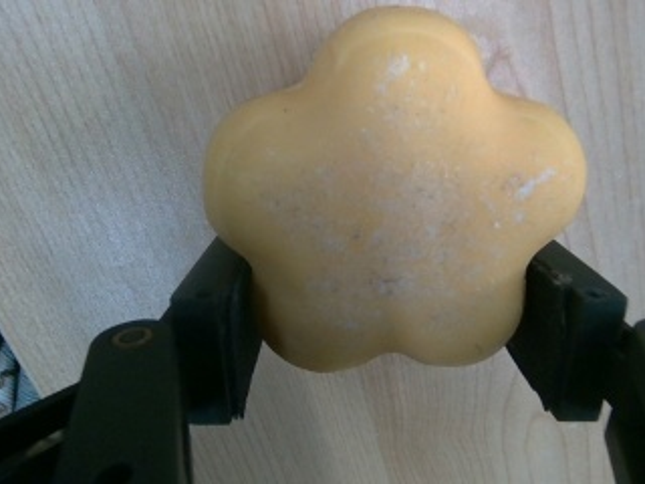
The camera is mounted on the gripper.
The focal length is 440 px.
Prompt: Tell me if the yellow flower soap seen at column 392, row 190 is wider than 5.4 inches. Yes or no?
Response: no

Prompt: depth of the yellow flower soap seen at column 392, row 190
Answer in a sentence.
Response: The camera is separated from the yellow flower soap seen at column 392, row 190 by 2.6 inches.

